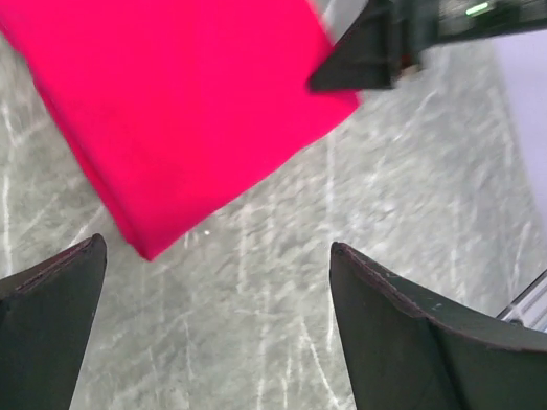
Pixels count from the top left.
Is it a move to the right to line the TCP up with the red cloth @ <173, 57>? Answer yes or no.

no

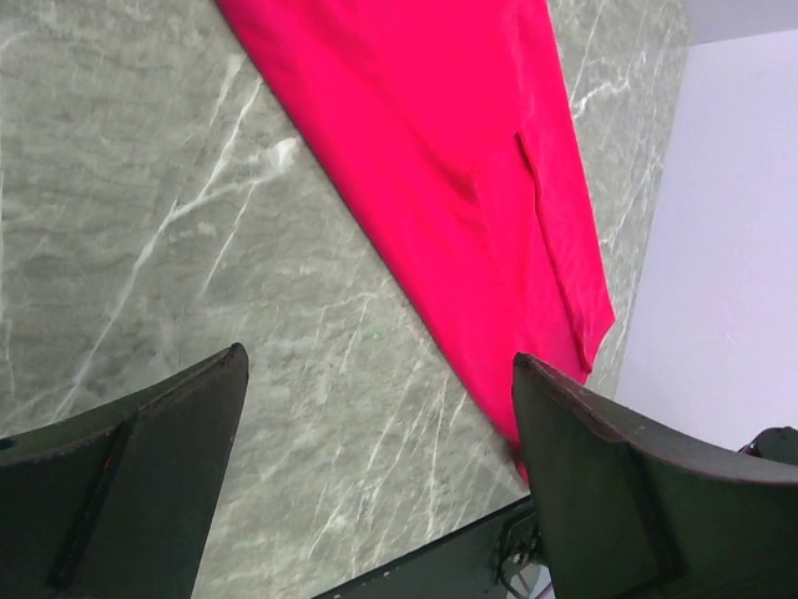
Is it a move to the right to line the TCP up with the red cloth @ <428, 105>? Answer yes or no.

yes

